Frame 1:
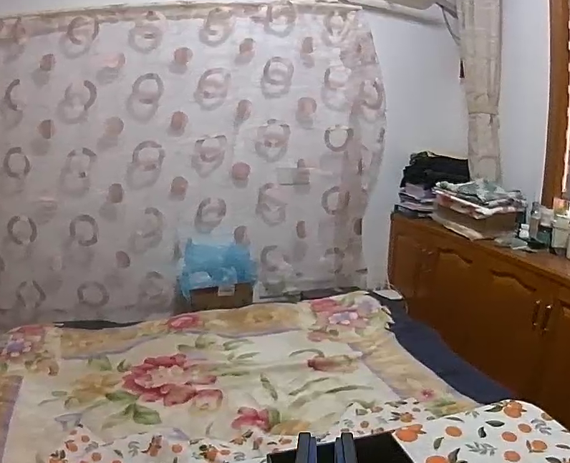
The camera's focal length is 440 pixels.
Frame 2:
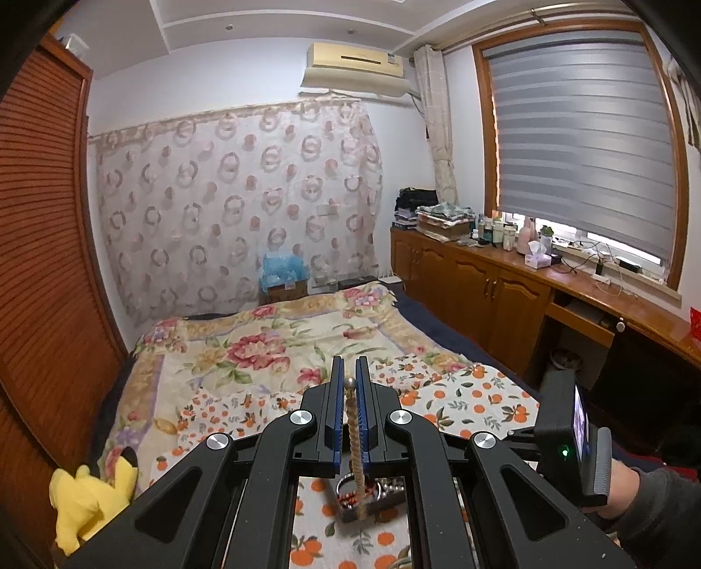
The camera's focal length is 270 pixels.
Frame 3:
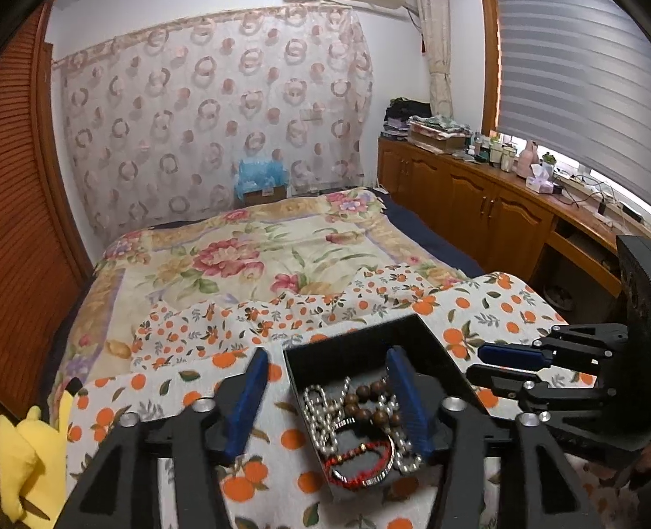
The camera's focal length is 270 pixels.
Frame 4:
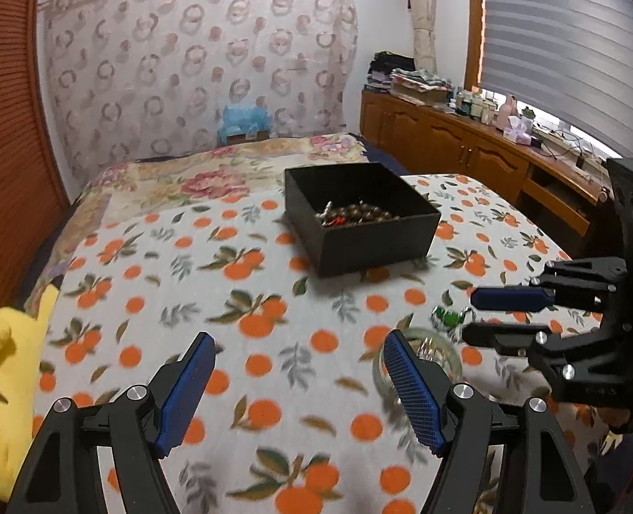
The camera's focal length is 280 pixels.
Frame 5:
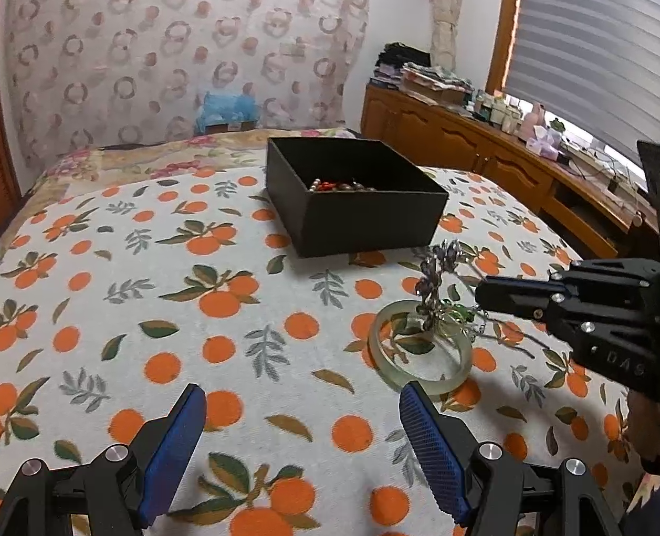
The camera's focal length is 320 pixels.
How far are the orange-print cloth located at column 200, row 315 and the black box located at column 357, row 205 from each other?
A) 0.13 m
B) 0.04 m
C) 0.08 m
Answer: A
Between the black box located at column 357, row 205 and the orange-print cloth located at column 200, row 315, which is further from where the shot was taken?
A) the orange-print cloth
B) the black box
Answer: B
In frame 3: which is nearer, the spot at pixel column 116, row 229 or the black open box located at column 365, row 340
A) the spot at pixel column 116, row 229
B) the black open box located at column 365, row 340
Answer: B
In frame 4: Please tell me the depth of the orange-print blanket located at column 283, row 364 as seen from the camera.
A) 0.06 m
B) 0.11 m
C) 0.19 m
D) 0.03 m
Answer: C
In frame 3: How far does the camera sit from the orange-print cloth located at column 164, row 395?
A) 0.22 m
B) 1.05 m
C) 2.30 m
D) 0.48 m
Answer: A
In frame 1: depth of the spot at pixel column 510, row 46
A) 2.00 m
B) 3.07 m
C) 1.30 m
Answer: A
